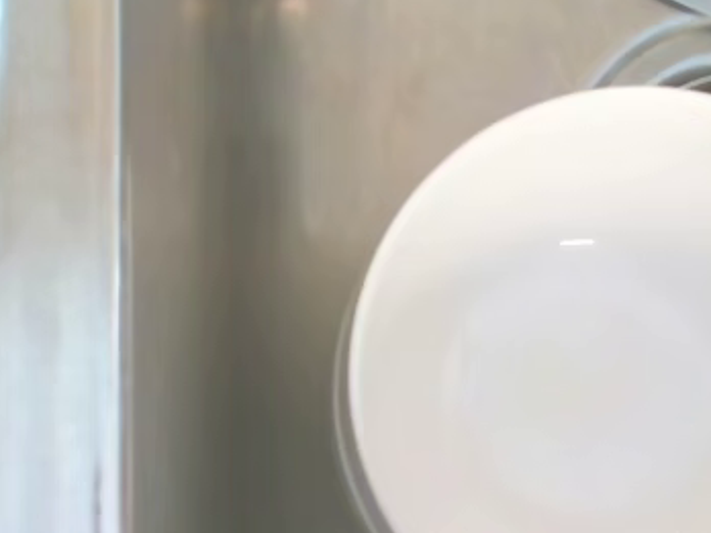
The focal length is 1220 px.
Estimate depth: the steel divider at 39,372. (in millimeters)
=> Around 216 mm
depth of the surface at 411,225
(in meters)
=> Around 0.304 m
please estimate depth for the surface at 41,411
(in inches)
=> Around 8.5 in
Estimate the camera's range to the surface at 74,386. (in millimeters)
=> Around 216 mm
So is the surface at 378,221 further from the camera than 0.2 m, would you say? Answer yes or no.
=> Yes
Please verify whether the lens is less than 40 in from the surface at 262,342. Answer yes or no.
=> Yes
